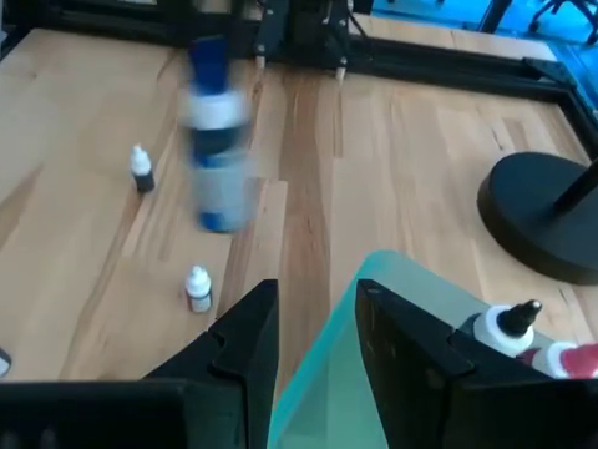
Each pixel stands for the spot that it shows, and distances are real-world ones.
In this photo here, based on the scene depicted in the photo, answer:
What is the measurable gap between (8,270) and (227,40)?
262 millimetres

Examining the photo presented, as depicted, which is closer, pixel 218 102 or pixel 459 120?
pixel 218 102

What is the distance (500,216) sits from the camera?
0.389 meters

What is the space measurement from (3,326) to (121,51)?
380mm

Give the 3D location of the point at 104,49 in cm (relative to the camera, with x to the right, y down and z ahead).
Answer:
(-25.4, -22.8, 51.5)

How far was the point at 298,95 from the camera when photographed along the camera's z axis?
1.657 ft

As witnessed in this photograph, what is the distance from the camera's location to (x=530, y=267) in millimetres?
382

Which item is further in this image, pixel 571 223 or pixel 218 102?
pixel 571 223

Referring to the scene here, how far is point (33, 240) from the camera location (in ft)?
1.074

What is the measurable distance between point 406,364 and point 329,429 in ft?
0.750

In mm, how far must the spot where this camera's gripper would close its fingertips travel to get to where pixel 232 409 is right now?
58

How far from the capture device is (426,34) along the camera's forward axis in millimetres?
637

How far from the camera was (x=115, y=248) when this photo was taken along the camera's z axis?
1.095 ft

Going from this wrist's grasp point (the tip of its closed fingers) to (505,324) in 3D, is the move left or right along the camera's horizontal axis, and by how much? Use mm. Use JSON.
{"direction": "right", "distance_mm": 109}

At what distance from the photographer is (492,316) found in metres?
0.236

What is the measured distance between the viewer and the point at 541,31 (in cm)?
283.2

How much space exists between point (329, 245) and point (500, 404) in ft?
1.052

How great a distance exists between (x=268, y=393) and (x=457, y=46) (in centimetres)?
66.7

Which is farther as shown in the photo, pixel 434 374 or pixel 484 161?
pixel 484 161

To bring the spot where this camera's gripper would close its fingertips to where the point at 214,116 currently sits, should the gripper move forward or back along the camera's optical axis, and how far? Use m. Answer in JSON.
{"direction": "forward", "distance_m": 0.089}

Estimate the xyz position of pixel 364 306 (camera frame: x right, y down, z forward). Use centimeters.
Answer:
(1.5, 1.9, 9.7)

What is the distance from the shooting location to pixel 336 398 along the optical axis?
286 mm

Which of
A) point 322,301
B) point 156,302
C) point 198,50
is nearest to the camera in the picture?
point 198,50

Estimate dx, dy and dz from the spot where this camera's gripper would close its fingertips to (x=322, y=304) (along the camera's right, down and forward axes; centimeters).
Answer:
(1.2, 4.6, 22.0)

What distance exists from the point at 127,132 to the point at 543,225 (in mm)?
422

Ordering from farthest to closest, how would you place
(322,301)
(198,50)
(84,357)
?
1. (322,301)
2. (84,357)
3. (198,50)

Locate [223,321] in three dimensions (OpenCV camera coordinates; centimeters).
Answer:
(-1.5, 1.9, 7.9)
